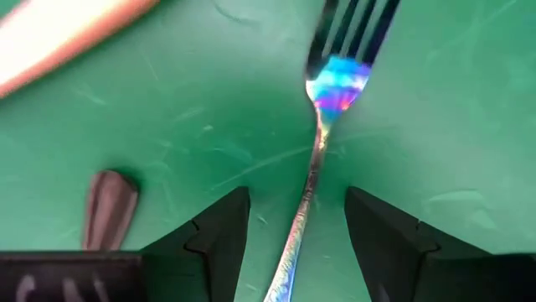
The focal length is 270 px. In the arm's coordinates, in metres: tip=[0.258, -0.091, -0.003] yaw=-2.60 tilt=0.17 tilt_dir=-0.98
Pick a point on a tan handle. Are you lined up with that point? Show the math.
Tan handle: at (68, 38)
Where the gripper would land: (293, 194)
Offset right in the image ~ -0.081 m
Offset up in the image ~ 0.060 m
Image right, in the arm's axes = (cos(yaw), sin(yaw)) = (cos(-2.60), sin(-2.60)) = (-0.857, -0.516)
Image up, in the arm's axes = (-sin(yaw), cos(yaw)) = (0.516, -0.857)
Move = offset right * image right + offset up * image up = -0.081 * (-0.857, -0.516) + 0.060 * (0.516, -0.857) = (0.100, -0.010) m
Goal = tip + move = (0.258, -0.091) + (0.100, -0.010) = (0.358, -0.101) m
Length of the move = sqrt(0.100**2 + (-0.010)**2) = 0.100 m
Lined up (within 0.02 m)? 0.100 >= 0.02, so no
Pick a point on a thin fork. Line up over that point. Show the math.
Thin fork: at (314, 168)
Where the gripper would land: (293, 194)
Offset right in the image ~ 0.008 m
Offset up in the image ~ 0.011 m
Image right, in the arm's axes = (cos(yaw), sin(yaw)) = (cos(-2.60), sin(-2.60)) = (-0.857, -0.516)
Image up, in the arm's axes = (-sin(yaw), cos(yaw)) = (0.516, -0.857)
Move = offset right * image right + offset up * image up = 0.008 * (-0.857, -0.516) + 0.011 * (0.516, -0.857) = (-0.001, -0.014) m
Goal = tip + move = (0.258, -0.091) + (-0.001, -0.014) = (0.257, -0.105) m
Length of the move = sqrt((-0.001)**2 + (-0.014)**2) = 0.014 m
Lined up already (within 0.02 m)? 0.014 < 0.02, so yes
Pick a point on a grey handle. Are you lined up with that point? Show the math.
Grey handle: at (106, 208)
Where the gripper would land: (293, 194)
Offset right in the image ~ -0.077 m
Offset up in the image ~ -0.005 m
Image right, in the arm's axes = (cos(yaw), sin(yaw)) = (cos(-2.60), sin(-2.60)) = (-0.857, -0.516)
Image up, in the arm's axes = (-sin(yaw), cos(yaw)) = (0.516, -0.857)
Move = offset right * image right + offset up * image up = -0.077 * (-0.857, -0.516) + (-0.005) * (0.516, -0.857) = (0.063, 0.044) m
Goal = tip + move = (0.258, -0.091) + (0.063, 0.044) = (0.321, -0.047) m
Length of the move = sqrt(0.063**2 + 0.044**2) = 0.077 m
Lined up (within 0.02 m)? 0.077 >= 0.02, so no
